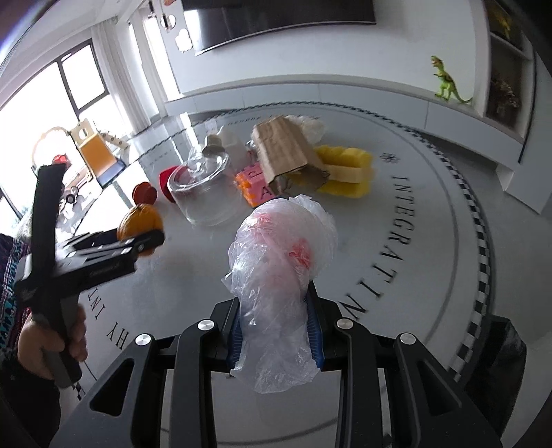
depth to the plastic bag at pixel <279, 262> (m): 0.099
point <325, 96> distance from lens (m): 1.056
